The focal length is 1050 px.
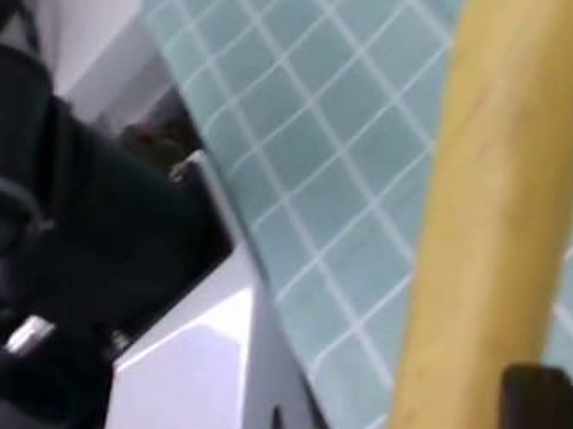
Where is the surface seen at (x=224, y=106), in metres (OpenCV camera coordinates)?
(-0.035, -0.062, 0.603)

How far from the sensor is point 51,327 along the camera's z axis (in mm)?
593

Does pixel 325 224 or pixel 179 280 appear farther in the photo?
pixel 179 280

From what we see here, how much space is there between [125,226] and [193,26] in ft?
0.56

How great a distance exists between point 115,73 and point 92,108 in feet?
0.10

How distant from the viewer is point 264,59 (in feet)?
1.95

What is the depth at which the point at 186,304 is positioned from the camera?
57.6cm

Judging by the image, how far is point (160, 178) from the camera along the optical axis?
1.838 feet

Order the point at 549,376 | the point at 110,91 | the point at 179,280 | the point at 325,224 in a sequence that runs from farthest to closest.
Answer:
the point at 110,91 > the point at 179,280 > the point at 325,224 > the point at 549,376

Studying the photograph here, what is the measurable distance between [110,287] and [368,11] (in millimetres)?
199

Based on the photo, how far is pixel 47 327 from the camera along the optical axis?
0.60 metres

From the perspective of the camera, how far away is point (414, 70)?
51.2 centimetres

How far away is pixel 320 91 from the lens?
55.1 centimetres

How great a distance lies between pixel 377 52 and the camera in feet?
1.75

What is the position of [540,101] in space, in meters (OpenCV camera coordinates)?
(0.040, -0.018, 0.162)

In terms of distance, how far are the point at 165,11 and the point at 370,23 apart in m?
0.19

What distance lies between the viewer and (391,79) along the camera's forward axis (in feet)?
1.70

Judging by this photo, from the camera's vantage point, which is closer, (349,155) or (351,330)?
(351,330)

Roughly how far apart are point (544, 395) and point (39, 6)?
0.76 meters

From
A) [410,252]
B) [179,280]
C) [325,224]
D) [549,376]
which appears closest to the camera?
[549,376]

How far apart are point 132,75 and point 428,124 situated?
30.4 centimetres

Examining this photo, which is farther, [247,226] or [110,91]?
[110,91]

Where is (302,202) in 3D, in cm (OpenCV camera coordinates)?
(0.8, -0.6, 52.6)
